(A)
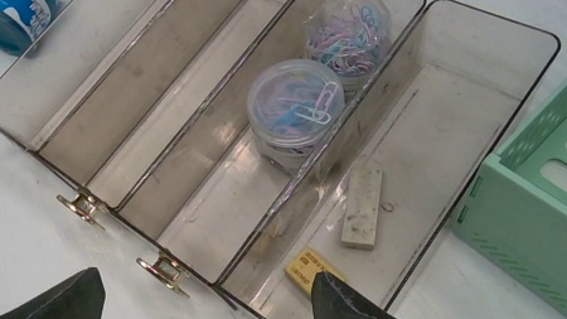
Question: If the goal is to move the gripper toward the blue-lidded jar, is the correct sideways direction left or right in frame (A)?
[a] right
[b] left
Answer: [b]

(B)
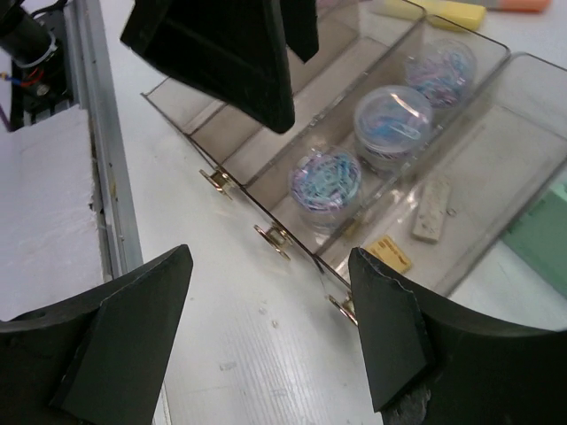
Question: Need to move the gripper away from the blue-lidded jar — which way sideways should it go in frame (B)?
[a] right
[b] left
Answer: [b]

